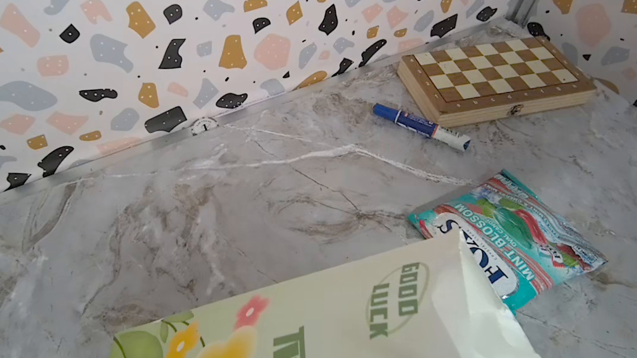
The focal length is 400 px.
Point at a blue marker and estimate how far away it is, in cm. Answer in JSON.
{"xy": [411, 122], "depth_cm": 54.1}
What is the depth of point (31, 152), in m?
0.497
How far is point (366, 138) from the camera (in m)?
0.544
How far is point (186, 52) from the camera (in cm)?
50.4
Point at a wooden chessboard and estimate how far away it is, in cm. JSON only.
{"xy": [482, 82], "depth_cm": 56.7}
